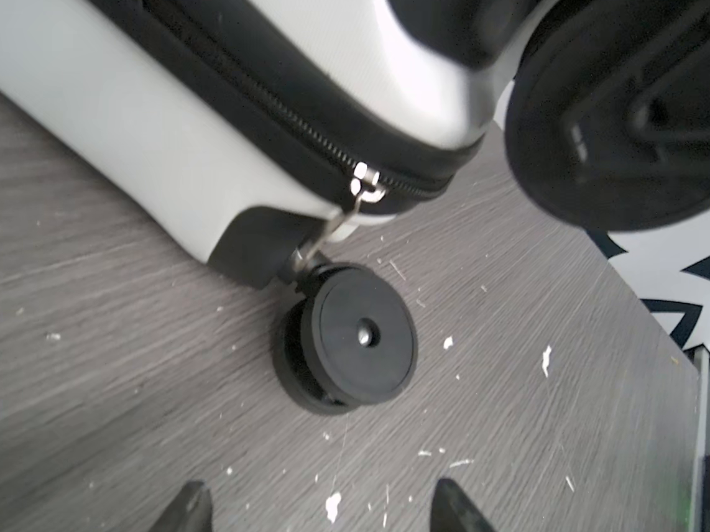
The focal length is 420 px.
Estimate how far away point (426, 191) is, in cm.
13.6
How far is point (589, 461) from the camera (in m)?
0.296
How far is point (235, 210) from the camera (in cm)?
15.8
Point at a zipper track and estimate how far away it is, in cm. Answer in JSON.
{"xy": [158, 3], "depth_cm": 11.6}
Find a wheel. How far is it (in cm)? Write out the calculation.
Position in the image: (345, 337)
Edge pixels: (303, 406), (392, 288)
Apparent size = sqrt((392 - 303)**2 + (406 - 288)**2) = 148 px
Real size ~ 6.5 cm
Distance = focal length * real size / apparent size = 420 * 6.5 / 148 = 18.4 cm
